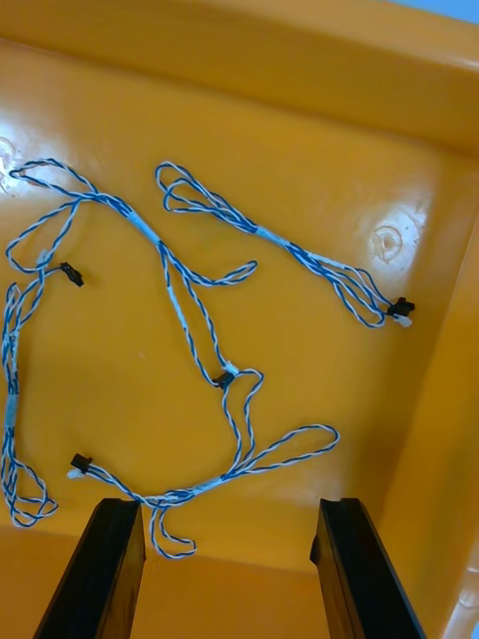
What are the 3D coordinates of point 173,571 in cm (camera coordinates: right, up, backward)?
(-3.5, -15.1, -23.3)

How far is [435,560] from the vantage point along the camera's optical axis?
0.20 metres

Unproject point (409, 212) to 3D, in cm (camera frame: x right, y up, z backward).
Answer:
(9.4, 5.6, -20.7)

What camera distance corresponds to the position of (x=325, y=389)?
0.23m

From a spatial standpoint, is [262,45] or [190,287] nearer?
[262,45]

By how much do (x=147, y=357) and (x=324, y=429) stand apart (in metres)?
0.11

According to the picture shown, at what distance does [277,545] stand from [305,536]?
0.72 inches

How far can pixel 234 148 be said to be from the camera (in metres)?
0.20

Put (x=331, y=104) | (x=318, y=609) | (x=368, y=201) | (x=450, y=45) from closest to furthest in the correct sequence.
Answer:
1. (x=450, y=45)
2. (x=331, y=104)
3. (x=368, y=201)
4. (x=318, y=609)

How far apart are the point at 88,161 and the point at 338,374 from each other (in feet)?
0.57

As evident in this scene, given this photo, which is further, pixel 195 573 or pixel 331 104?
pixel 195 573

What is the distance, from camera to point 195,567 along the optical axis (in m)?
0.24

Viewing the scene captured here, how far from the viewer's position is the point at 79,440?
0.23 metres

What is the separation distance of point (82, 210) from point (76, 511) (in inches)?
6.90

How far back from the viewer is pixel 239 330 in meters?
0.22

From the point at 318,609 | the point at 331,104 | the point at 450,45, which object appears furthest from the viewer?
the point at 318,609

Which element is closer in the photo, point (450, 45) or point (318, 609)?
point (450, 45)

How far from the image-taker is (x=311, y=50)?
147 millimetres

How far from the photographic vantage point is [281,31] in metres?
0.14

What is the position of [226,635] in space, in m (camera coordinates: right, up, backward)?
(-0.003, -0.165, -0.203)

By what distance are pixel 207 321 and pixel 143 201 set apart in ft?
0.23

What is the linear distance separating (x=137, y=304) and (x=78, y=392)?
61 millimetres

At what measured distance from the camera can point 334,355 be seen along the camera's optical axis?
0.22 metres
